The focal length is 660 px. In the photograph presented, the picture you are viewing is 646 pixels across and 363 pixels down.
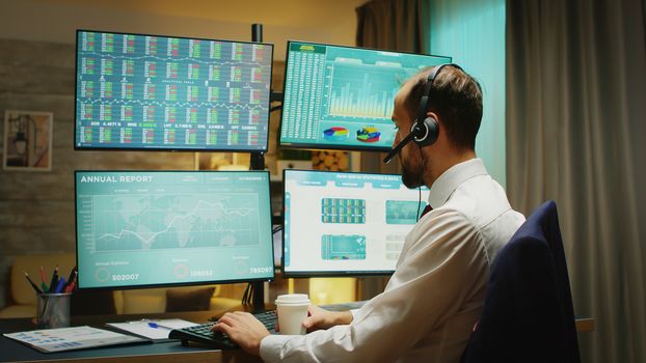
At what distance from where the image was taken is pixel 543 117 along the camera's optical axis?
10.4 feet

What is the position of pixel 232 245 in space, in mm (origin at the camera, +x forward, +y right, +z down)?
(1998, -276, 194)

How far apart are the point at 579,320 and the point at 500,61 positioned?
2.24 metres

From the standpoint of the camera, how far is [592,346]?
2.81m

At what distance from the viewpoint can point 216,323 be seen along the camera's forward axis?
1.62 metres

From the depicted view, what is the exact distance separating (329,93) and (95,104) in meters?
0.76

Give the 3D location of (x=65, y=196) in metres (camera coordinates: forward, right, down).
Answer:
(5.42, -2.12, 0.12)

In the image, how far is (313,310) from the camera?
1.67 m

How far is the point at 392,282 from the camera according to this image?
4.25 ft

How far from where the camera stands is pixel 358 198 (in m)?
2.20

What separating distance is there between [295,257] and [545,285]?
1.15 meters

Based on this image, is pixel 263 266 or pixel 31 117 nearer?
pixel 263 266

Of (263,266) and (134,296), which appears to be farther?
(134,296)

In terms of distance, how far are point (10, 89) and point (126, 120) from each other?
3877mm

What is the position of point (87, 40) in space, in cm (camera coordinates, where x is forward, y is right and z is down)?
(198, -71, -42)

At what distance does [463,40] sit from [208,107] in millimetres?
2473

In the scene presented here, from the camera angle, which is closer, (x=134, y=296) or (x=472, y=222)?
(x=472, y=222)

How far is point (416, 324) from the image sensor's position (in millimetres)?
1238

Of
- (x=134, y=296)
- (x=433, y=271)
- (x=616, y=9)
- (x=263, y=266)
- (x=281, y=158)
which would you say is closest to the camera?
(x=433, y=271)

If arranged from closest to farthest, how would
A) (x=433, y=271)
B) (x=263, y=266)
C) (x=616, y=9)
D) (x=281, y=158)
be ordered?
(x=433, y=271)
(x=263, y=266)
(x=616, y=9)
(x=281, y=158)

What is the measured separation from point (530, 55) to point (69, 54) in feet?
12.7

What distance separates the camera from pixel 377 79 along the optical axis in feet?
7.54

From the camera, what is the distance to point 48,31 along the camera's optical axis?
5465 millimetres
